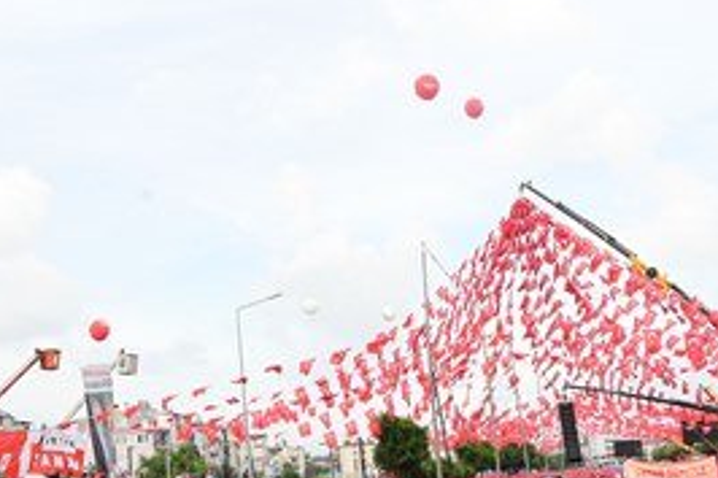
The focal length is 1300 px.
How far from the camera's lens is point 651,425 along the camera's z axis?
5725 centimetres

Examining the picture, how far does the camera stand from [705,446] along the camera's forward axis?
1993 inches

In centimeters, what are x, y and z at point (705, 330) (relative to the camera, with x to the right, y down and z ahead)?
(1011, 271, 3841)

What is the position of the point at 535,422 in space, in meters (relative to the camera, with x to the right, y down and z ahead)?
(8.10, 8.46, 59.82)

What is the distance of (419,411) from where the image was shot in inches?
1694

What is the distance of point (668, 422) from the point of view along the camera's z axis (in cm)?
5588

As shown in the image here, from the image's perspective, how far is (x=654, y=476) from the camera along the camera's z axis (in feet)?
72.3

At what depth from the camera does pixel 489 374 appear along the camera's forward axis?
4139 centimetres

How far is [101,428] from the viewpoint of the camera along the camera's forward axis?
1793 inches

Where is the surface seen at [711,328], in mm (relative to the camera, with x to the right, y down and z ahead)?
(10226, 2616, 38265)

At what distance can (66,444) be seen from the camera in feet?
110

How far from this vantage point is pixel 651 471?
22.4m
